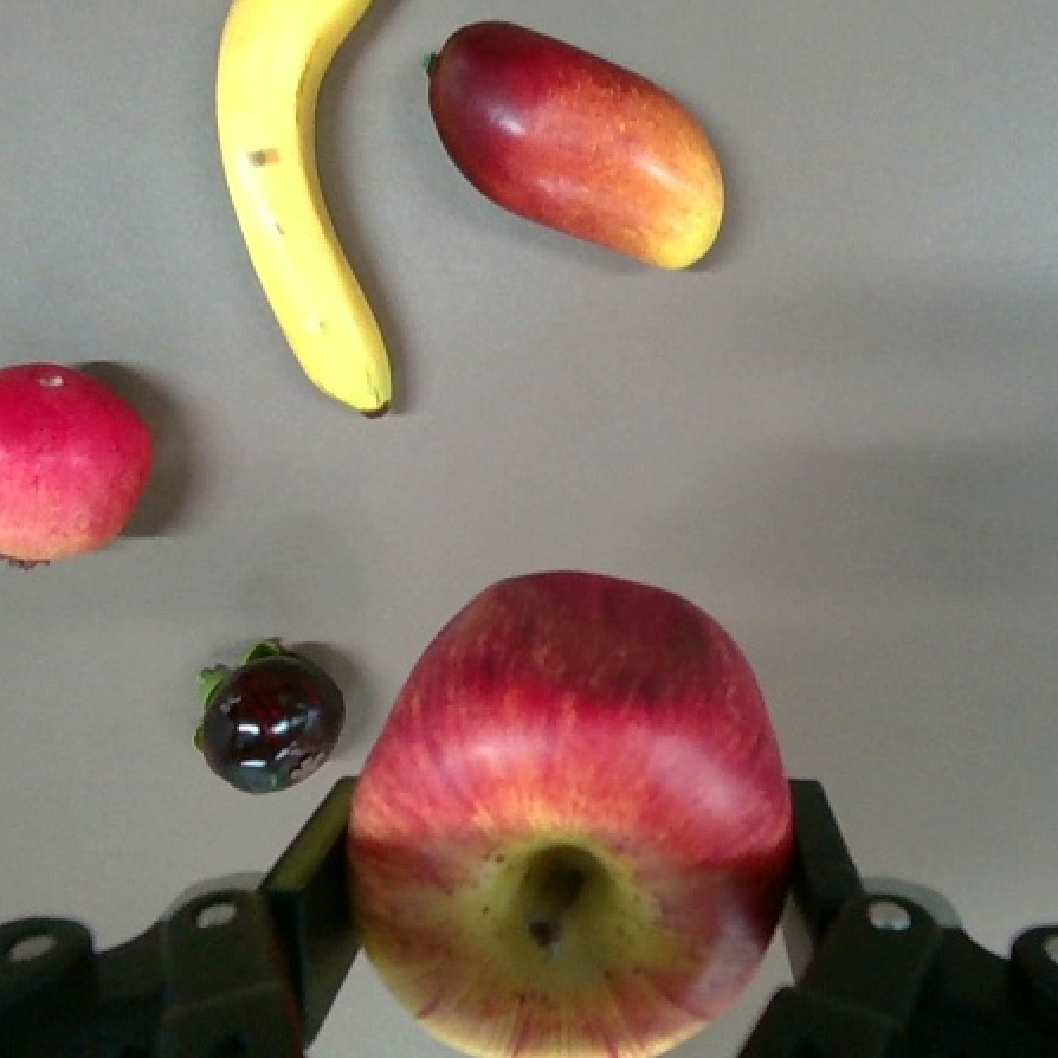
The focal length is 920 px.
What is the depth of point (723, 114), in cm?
37.3
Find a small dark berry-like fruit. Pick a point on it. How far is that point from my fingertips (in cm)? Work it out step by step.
Where the fingertips would meet: at (577, 846), depth ~ 16.4 cm
Small dark berry-like fruit: at (273, 720), depth ~ 39.4 cm
Forward = object depth - fingertip depth = 39.4 - 16.4 = 23.0 cm
Right of the fingertips ~ -14.5 cm
Down from the fingertips ~ 3.3 cm
Distance = sqrt(forward**2 + right**2 + down**2) = sqrt(23.0**2 + (-14.5)**2 + 3.3**2) = 27.4 cm
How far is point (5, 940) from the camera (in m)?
0.102
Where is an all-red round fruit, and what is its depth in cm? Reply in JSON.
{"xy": [41, 460], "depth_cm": 34.7}
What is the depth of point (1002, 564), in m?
0.418
